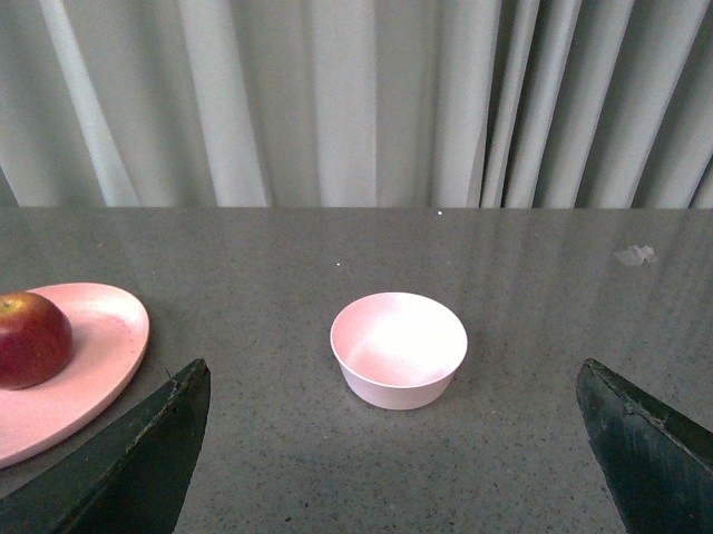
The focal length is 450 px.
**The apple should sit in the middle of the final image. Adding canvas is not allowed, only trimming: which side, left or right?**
Right.

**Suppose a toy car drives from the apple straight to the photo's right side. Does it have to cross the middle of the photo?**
Yes.

